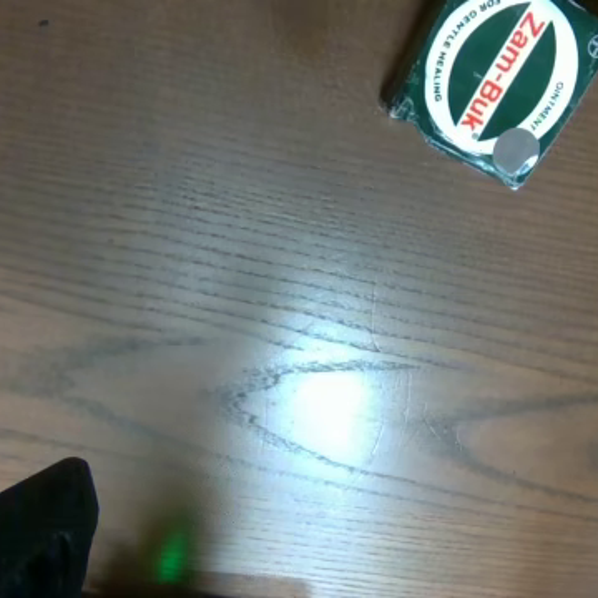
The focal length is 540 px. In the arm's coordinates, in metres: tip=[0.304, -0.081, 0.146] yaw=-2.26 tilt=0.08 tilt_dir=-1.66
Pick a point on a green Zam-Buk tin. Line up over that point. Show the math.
Green Zam-Buk tin: pixel (510, 55)
Going straight down, the gripper lands at: (328, 232)
Offset right in the picture ≈ 0.063 m
Offset up in the picture ≈ 0.073 m
Picture right, in the arm's axes = (cos(yaw), sin(yaw)) = (cos(-2.26), sin(-2.26)) = (-0.636, -0.772)
Picture up, in the arm's axes = (-sin(yaw), cos(yaw)) = (0.772, -0.636)
Move = offset right × picture right + offset up × picture up = 0.063 × (-0.636, -0.772) + 0.073 × (0.772, -0.636) = (0.016, -0.095) m
New position = tip + move = (0.304, -0.081) + (0.016, -0.095) = (0.320, -0.176) m
Length of the move = √(0.016² + (-0.095)²) = 0.096 m
Lined up to begin with (within 0.02 m)? 0.096 ≥ 0.02, so no
